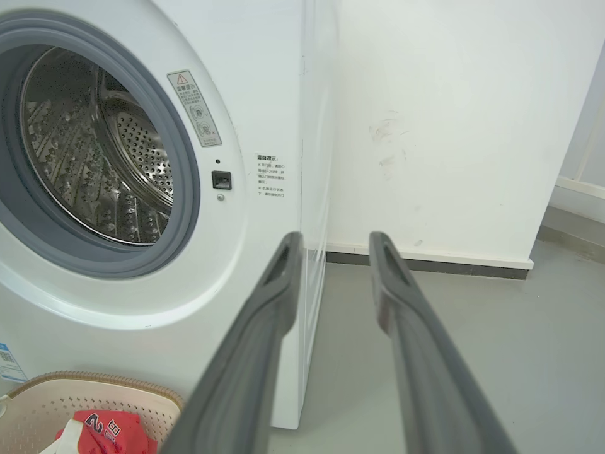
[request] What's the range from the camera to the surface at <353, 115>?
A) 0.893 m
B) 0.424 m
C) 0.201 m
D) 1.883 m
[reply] A
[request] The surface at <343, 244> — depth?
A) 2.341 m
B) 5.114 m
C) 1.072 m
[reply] C
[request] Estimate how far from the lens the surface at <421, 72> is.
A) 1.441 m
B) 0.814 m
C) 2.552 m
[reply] B
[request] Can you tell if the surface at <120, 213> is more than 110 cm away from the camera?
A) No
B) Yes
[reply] A
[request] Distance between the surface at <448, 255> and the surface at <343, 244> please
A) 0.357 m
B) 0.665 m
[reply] A
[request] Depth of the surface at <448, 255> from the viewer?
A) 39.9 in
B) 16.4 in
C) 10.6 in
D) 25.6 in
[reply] A
